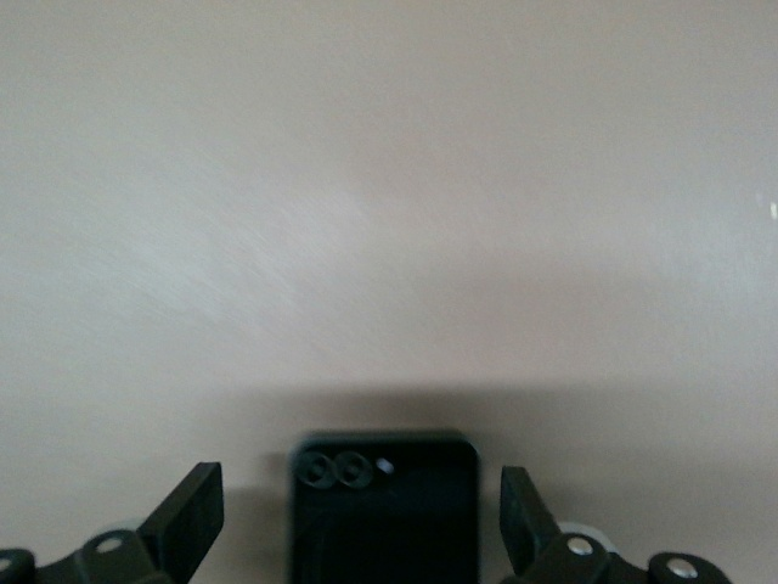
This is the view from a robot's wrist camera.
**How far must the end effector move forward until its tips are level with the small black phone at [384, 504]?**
approx. 0.4 inches

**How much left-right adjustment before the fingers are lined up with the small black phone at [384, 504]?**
right: 0.3 inches

